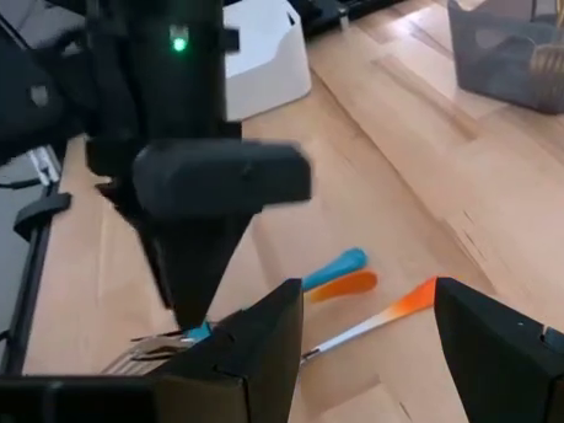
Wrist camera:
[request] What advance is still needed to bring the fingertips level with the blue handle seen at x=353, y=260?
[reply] 16.9 cm.
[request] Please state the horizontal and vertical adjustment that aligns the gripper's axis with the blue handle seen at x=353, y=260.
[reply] 0.1 cm to the right and 7.2 cm down.
